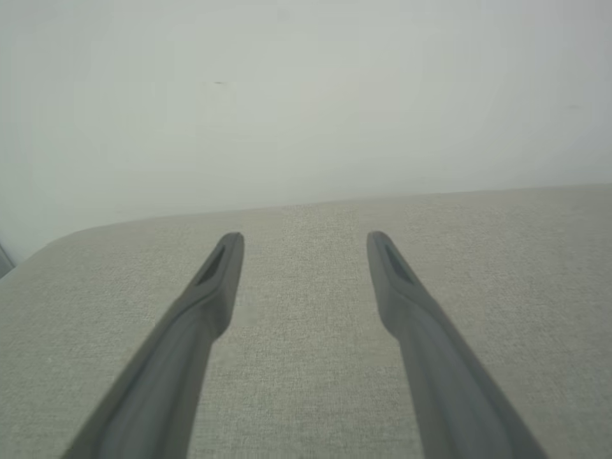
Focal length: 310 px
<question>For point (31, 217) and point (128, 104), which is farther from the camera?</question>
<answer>point (31, 217)</answer>
